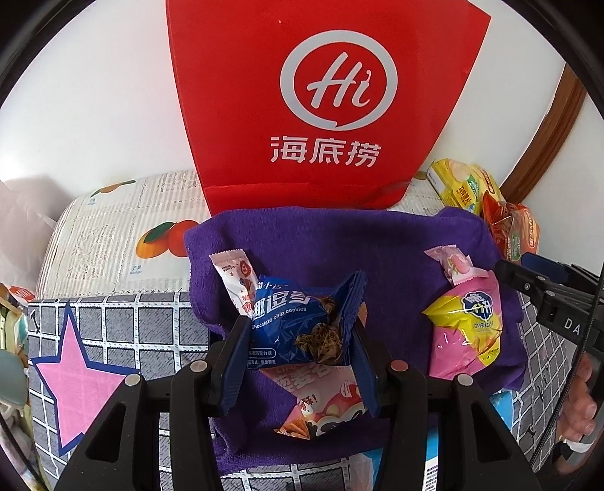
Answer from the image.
Measured from the camera, the pink-and-white snack packet @ <321, 400> is 11.1 cm away.
Comparing the blue cookie packet @ <298, 325> with the red paper bag @ <324, 106>, the object at greater depth is the red paper bag.
Comparing the grid-patterned cloth @ <124, 325> with the spot at <466, 266>, the object at greater depth is the spot at <466, 266>.
The camera is separated from the spot at <271, 107> by 13.7 cm.
Between the purple towel @ <377, 261> and the slim white sachet @ <236, 280>, the nearer to the camera turns out to be the slim white sachet.
Between the spot at <228, 145> and the spot at <305, 261>, the nearer to the camera turns out to be the spot at <228, 145>.
